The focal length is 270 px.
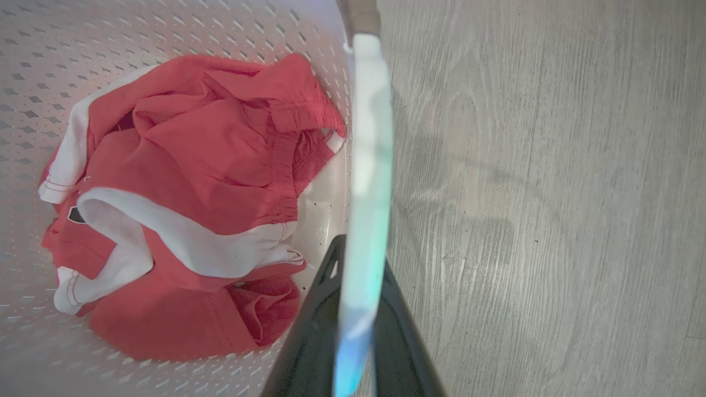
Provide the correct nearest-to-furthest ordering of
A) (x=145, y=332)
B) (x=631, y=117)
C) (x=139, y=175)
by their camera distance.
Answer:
(x=139, y=175) < (x=145, y=332) < (x=631, y=117)

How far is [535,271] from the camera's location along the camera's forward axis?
0.255 metres

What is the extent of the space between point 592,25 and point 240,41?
32.3cm

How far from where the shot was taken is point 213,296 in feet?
0.556

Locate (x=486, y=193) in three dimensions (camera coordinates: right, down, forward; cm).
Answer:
(13.1, -0.3, 26.1)

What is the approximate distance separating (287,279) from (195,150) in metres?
0.109

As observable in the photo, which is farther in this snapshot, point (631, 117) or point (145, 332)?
point (631, 117)

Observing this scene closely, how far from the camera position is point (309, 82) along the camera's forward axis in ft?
0.536

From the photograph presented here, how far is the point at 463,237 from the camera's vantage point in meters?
0.263

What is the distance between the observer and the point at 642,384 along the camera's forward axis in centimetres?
23.9

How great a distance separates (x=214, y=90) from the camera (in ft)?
0.555

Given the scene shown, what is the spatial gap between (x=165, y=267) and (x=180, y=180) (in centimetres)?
5.0

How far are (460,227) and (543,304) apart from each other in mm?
107

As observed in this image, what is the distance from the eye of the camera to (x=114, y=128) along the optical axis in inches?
7.05

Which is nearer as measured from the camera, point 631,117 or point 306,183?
point 306,183

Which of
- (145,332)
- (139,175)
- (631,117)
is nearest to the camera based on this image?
(139,175)

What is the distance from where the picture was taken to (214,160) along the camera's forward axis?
166mm

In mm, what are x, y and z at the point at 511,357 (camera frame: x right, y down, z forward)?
(154, 155, 255)

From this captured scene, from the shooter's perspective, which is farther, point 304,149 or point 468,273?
point 468,273

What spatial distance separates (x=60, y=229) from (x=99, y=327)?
0.073 metres

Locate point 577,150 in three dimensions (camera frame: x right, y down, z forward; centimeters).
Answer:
(21.5, -4.4, 25.2)

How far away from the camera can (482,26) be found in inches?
10.35

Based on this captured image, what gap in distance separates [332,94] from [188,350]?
0.614 feet
